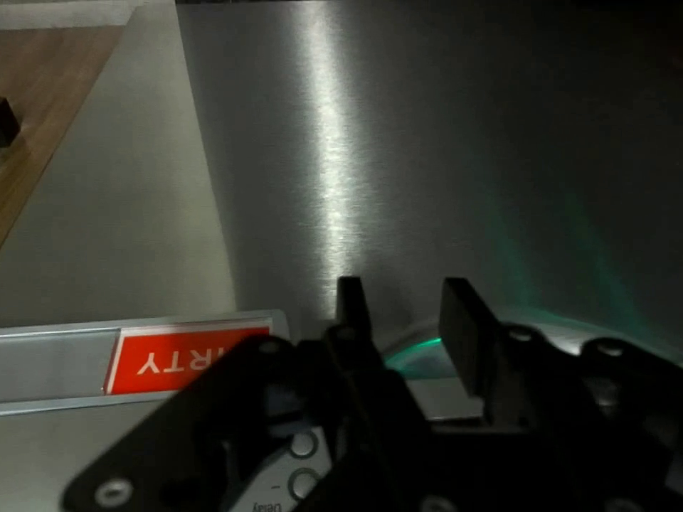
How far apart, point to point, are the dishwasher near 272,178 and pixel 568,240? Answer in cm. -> They're about 20.8 centimeters apart.
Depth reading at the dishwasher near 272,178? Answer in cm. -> It's 39.1 centimeters away.
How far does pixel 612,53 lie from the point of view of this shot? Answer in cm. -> 61.3 centimeters, roughly.
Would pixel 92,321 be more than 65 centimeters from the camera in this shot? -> no
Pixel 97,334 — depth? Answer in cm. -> Somewhere near 26.4 centimeters.
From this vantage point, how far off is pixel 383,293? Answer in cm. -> 30.2 centimeters.
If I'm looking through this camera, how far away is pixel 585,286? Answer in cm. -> Its depth is about 31.3 centimeters.
